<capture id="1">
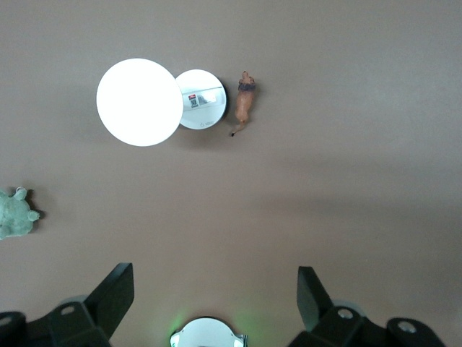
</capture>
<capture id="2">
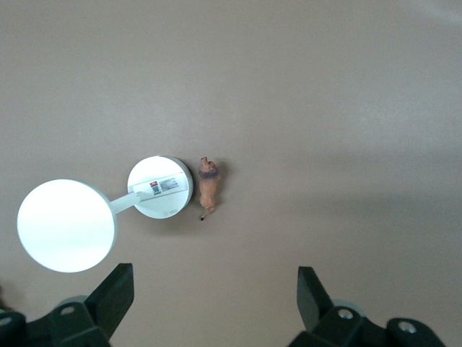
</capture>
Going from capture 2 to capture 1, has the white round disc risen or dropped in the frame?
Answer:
risen
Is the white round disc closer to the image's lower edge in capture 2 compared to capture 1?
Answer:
yes
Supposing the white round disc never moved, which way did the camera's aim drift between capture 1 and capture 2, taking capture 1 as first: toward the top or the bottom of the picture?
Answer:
the top
